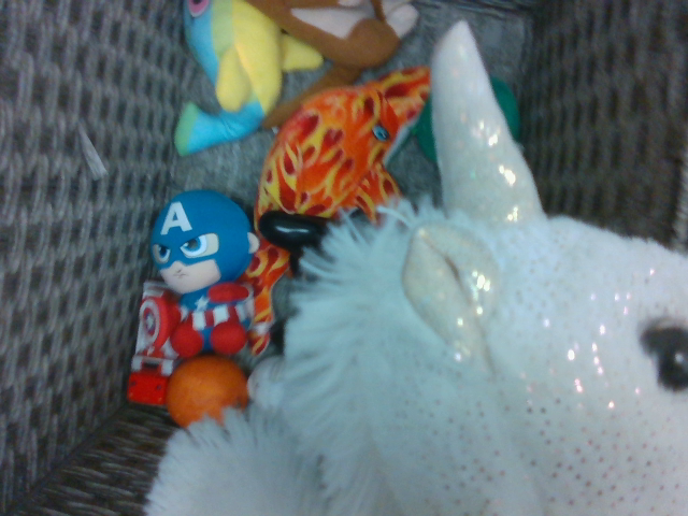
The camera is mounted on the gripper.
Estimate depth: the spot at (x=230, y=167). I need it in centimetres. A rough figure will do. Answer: 50 cm
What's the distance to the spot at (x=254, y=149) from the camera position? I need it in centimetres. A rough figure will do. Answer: 50 cm
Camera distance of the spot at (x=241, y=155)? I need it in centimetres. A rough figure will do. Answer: 50 cm
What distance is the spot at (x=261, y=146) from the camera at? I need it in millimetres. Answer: 495 mm
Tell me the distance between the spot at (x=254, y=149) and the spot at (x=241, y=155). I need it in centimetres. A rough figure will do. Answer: 1 cm
